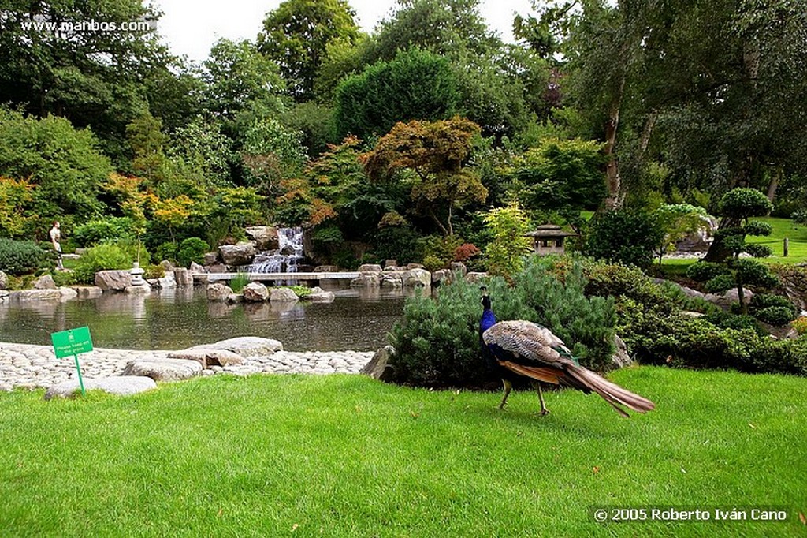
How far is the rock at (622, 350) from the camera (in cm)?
491.0
